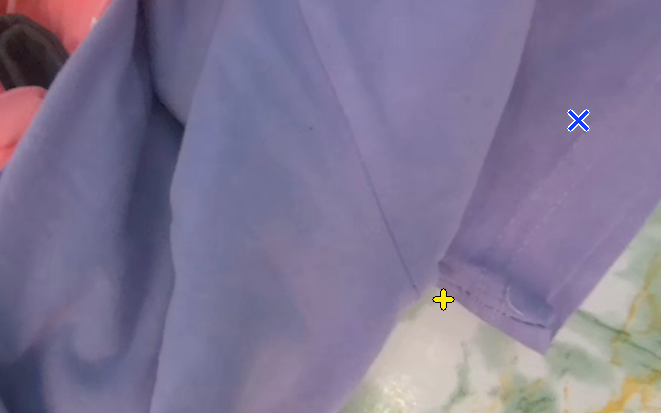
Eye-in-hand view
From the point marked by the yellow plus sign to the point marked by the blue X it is 2.6 inches.
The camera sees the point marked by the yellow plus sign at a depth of 7.1 inches.
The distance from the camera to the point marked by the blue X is 6.5 inches.
